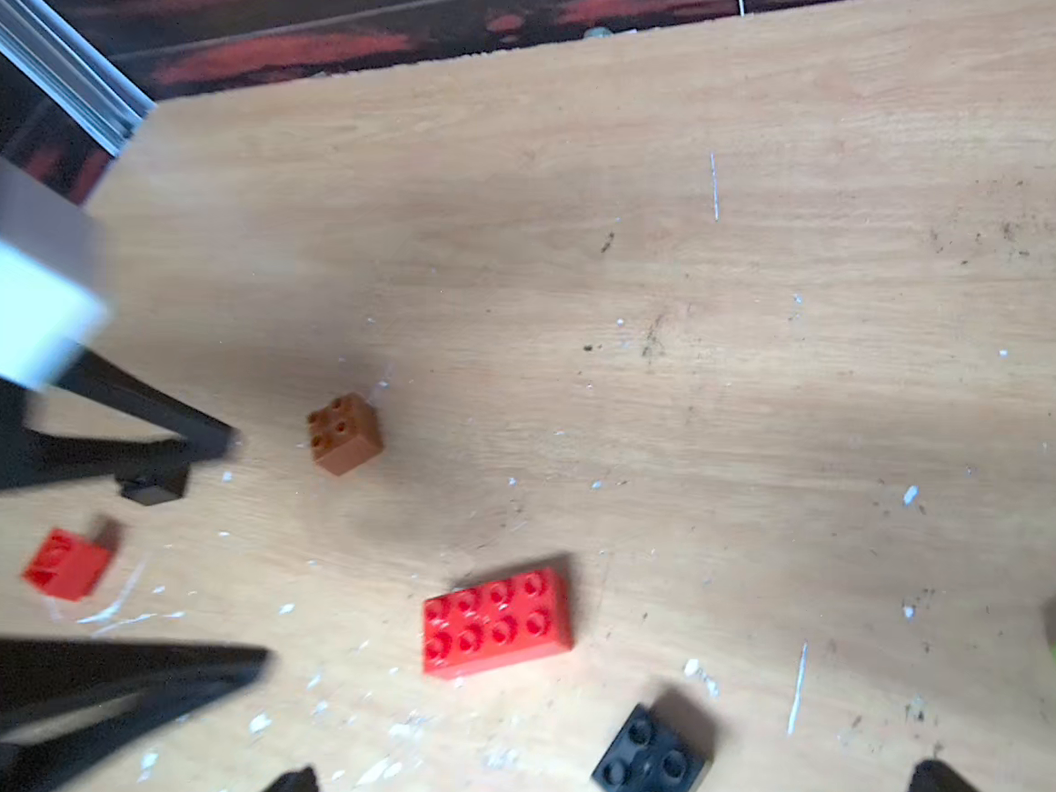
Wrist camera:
1. how wide the orange-brown brick seen at [341, 427] is (mm)?
38
